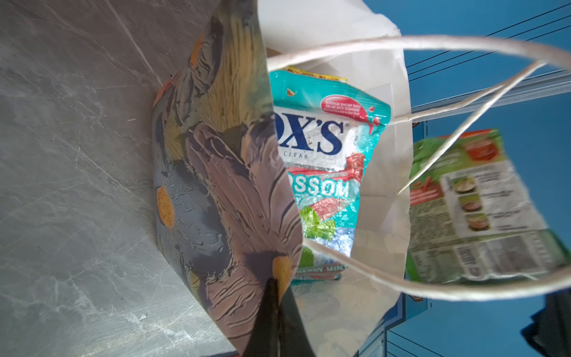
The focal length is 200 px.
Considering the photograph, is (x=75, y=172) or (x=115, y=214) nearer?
(x=75, y=172)

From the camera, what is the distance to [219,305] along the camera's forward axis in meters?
0.126

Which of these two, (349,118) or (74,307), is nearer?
(349,118)

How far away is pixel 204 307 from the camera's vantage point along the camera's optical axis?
145 mm

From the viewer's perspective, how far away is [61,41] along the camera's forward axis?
0.218 meters

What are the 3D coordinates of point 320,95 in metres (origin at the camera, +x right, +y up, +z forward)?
(0.027, 0.051, 0.136)

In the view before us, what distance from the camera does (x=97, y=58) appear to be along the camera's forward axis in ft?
0.779

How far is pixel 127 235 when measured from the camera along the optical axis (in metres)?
0.251

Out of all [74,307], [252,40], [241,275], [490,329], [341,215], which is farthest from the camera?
[490,329]

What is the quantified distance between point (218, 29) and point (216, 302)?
0.144 meters

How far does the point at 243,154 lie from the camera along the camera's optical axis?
3.53 inches

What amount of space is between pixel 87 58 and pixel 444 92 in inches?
35.17

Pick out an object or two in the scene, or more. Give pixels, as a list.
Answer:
- green pouch (481, 210)

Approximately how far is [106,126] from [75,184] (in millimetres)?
70

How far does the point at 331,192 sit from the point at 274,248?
82 millimetres

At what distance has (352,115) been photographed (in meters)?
0.141

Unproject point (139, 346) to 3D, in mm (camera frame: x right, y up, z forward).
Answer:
(-181, -205, 255)

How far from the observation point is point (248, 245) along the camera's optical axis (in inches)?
3.97
